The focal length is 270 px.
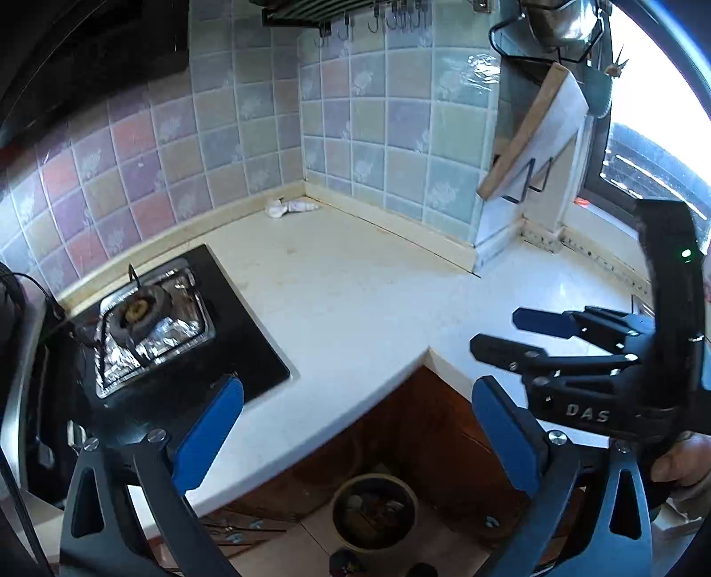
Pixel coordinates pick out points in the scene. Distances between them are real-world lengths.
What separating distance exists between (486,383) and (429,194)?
0.421m

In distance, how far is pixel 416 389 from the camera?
426 millimetres

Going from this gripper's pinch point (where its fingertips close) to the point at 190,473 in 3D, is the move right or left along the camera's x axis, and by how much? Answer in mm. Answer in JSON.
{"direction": "left", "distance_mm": 51}

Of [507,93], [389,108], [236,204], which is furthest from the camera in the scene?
[236,204]

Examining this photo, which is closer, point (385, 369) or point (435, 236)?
point (385, 369)

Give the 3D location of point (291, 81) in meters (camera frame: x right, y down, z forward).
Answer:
(-0.158, -0.548, 0.513)

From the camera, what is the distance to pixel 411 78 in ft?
1.110

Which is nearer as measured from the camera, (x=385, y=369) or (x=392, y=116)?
(x=385, y=369)

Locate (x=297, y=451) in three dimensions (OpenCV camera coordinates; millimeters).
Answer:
(-58, 155, 246)

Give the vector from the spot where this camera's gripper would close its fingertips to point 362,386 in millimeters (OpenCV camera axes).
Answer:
(10, 61, 163)

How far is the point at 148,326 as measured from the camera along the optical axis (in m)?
0.307

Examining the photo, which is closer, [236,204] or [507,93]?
[507,93]

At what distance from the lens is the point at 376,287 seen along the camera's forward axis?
419 mm

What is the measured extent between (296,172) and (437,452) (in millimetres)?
763

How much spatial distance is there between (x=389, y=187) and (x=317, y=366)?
0.375 m

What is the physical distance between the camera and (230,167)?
0.556 meters

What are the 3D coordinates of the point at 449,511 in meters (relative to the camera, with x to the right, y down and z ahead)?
(0.269, 0.600, 0.569)

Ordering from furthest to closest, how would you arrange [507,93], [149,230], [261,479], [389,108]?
1. [149,230]
2. [389,108]
3. [507,93]
4. [261,479]

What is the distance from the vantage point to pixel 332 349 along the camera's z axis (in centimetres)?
33.2

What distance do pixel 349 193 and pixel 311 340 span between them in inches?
15.80

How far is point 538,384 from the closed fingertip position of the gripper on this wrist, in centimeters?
9.1

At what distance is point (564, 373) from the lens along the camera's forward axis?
10.4 centimetres

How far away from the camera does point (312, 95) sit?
52.0 centimetres

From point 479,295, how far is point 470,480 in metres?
0.360

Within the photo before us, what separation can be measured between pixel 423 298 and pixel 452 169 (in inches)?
8.43

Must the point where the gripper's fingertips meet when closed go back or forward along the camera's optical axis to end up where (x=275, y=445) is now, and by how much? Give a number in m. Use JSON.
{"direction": "forward", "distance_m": 0.108}

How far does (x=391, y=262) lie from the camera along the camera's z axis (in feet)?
1.542
